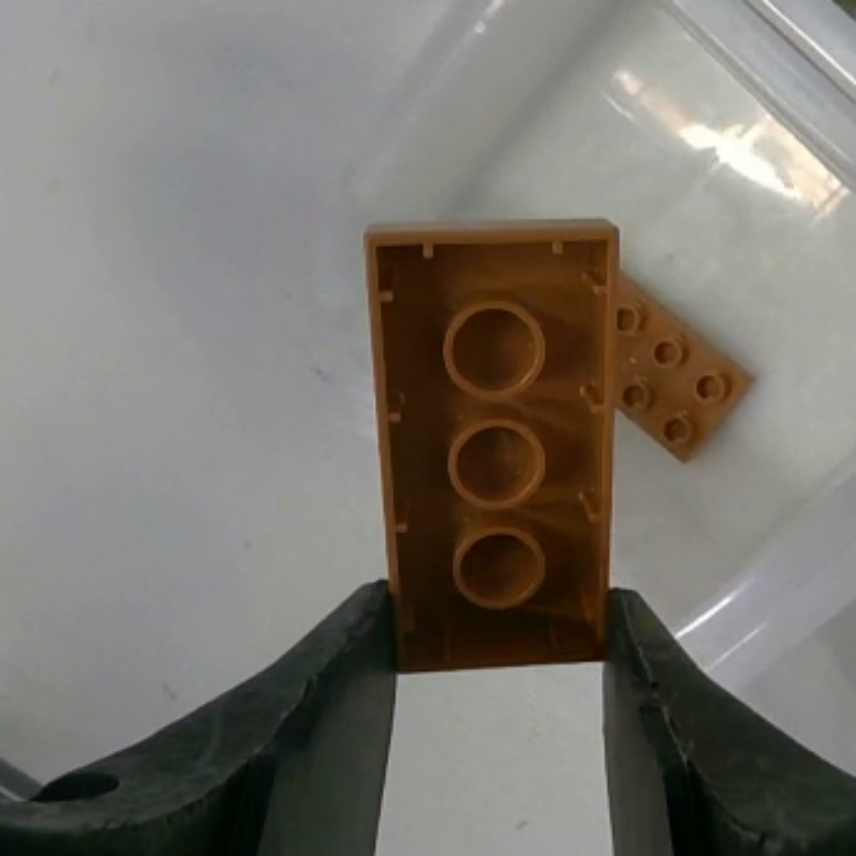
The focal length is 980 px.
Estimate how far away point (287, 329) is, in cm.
35.3
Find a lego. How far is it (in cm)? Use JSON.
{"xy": [491, 312], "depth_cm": 12.4}
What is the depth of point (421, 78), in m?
0.271
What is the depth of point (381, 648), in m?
0.130
